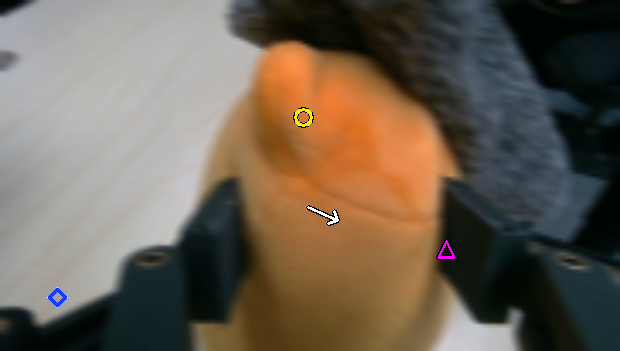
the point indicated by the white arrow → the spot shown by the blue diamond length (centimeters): 19.6
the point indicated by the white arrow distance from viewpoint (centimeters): 7.6
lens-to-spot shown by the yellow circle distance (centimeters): 7.6
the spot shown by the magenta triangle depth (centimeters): 8.4
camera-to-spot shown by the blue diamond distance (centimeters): 18.3
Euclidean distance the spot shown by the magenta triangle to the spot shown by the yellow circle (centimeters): 5.1
